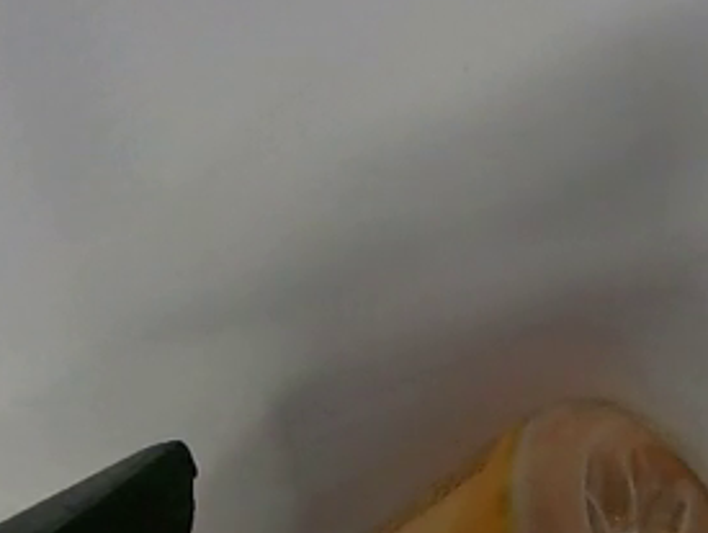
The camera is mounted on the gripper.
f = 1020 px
Could you tell me how far apart the surface at (114, 65) and the surface at (186, 320) really are? (Unit: cm) Round it. Answer in JSON.
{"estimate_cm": 4}
Quick sanity check: the surface at (45, 372) more than 10 cm out from the camera? Answer in JSON.
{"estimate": true}
Is the surface at (665, 312) nearer the camera than the surface at (186, 320), or is it the reverse? Answer in JSON.
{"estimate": "surface at (665, 312)"}
Give me the depth of the surface at (402, 336). (Unit: cm) Round it. Answer in JSON.
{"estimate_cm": 17}
Camera-to-surface at (500, 366) range? (Unit: cm) Round it. Answer in JSON.
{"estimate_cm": 17}
